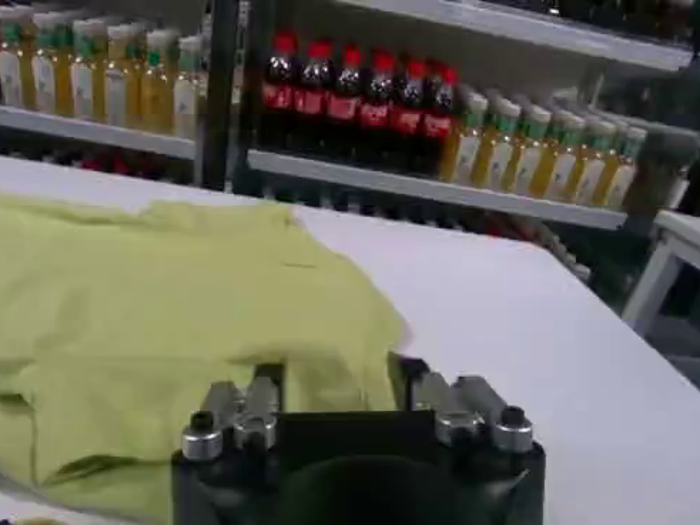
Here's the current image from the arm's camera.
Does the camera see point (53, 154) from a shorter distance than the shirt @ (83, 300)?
no

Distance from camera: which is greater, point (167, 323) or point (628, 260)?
point (628, 260)

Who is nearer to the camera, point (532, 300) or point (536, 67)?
point (532, 300)

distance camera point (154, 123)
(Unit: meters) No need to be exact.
1.02 metres

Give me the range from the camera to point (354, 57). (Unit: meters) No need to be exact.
1.01 metres

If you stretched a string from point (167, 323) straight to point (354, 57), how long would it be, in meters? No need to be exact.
0.85 metres

